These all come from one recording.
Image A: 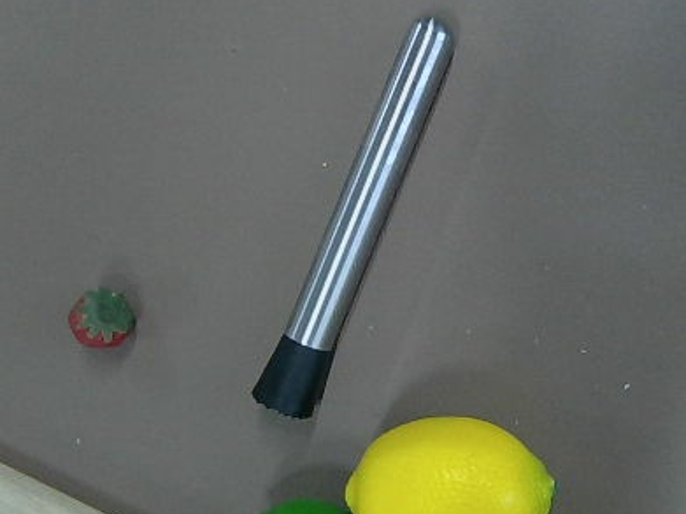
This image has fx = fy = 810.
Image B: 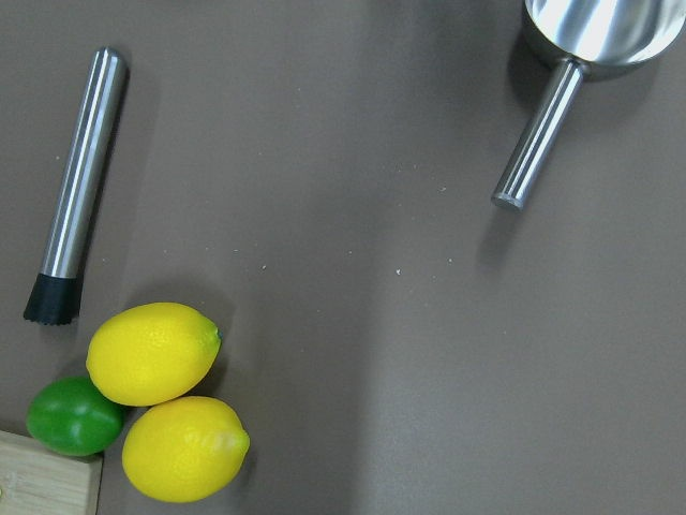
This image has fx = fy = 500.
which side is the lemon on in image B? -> left
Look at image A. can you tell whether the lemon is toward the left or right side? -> right
